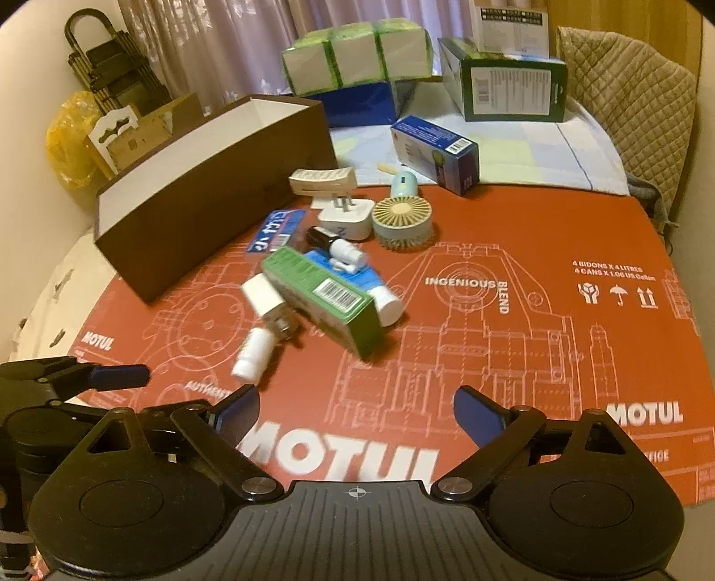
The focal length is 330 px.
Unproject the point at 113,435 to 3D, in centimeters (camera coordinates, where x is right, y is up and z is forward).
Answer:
(-6.4, -3.3, 6.6)

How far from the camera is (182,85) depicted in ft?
4.74

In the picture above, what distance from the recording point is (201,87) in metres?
1.45

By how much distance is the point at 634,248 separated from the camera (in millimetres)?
281

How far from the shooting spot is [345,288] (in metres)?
0.25

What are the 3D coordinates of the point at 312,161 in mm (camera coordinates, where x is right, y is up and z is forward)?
(-62, 205, 429)

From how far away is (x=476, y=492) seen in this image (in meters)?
0.05

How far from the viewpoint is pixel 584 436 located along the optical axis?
0.07 metres

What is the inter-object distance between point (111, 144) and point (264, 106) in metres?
1.11

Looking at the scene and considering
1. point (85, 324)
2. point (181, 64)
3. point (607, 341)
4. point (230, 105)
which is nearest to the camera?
point (607, 341)

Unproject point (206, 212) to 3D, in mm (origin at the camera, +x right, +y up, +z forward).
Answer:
(-186, 120, 371)

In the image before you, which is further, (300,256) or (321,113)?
(321,113)

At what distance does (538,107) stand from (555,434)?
0.61 m

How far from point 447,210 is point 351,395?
9.62 inches

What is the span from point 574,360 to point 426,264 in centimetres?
17.0

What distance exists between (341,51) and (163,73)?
1769mm

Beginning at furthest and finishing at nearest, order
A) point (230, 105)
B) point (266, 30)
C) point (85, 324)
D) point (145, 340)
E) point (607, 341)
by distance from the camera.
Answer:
1. point (266, 30)
2. point (230, 105)
3. point (85, 324)
4. point (145, 340)
5. point (607, 341)

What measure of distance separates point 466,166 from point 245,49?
1636 mm

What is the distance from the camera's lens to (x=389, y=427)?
23.5 centimetres

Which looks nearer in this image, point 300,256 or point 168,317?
point 300,256

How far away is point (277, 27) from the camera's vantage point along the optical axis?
116.5 cm

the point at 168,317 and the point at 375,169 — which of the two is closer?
the point at 168,317

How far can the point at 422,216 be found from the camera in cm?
32.5
